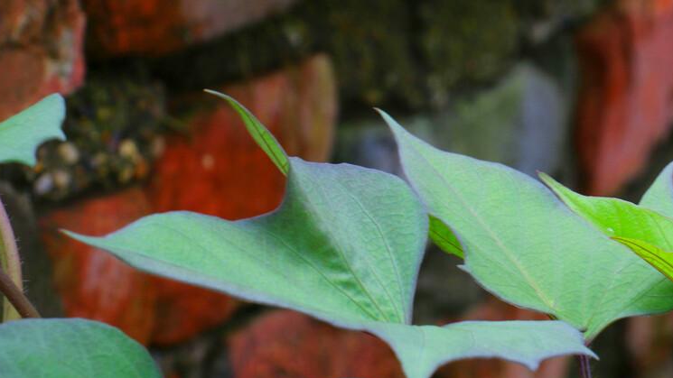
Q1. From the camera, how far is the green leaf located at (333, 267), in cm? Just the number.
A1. 31.3

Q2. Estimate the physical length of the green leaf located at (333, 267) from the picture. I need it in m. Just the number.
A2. 0.095

